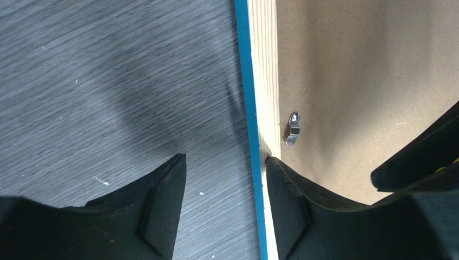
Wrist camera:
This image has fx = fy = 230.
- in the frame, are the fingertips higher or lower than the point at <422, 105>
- lower
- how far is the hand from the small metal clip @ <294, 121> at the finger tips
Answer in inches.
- 2.1 inches
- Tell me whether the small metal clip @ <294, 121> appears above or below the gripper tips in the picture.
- above
